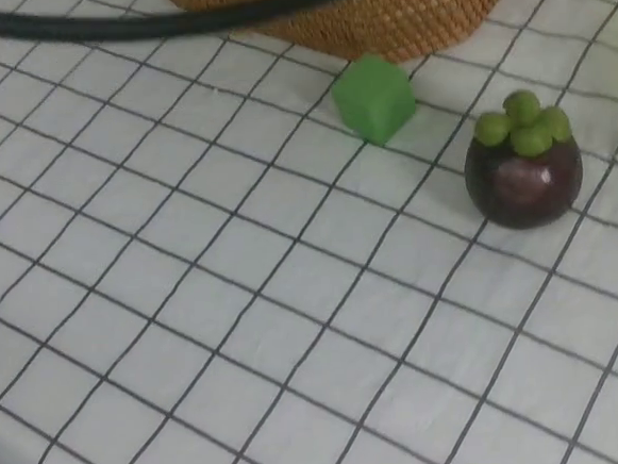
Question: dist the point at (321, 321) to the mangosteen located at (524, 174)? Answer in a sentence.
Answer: My estimate is 136mm.

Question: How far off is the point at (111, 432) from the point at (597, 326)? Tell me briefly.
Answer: Around 260mm, point to point.

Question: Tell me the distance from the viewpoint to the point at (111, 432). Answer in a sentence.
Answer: Its depth is about 526mm.

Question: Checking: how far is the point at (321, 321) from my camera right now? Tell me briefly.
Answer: 529mm from the camera.

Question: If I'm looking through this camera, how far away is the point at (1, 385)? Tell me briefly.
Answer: 566mm, roughly.

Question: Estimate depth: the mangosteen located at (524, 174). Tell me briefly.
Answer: Close to 490mm.

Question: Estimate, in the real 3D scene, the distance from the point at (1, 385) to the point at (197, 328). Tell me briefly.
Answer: Estimated: 116mm.

